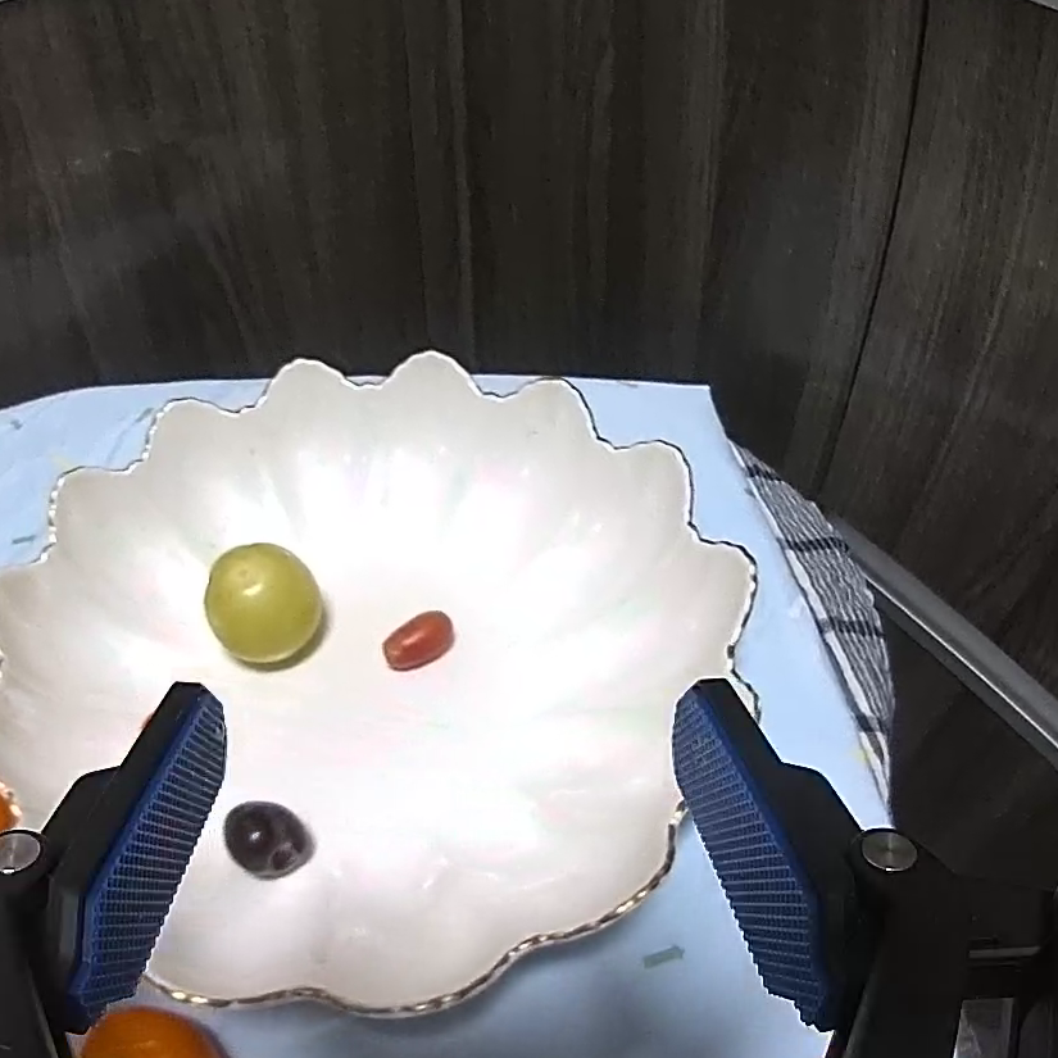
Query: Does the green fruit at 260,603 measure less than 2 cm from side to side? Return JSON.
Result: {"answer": false}
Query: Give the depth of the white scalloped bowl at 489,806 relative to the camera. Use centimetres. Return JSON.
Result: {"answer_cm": 26.4}
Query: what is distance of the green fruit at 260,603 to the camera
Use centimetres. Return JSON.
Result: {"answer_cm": 29.5}
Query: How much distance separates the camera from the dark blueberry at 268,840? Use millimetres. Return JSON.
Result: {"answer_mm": 235}
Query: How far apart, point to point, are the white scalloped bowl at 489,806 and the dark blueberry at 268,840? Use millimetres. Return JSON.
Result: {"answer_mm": 79}
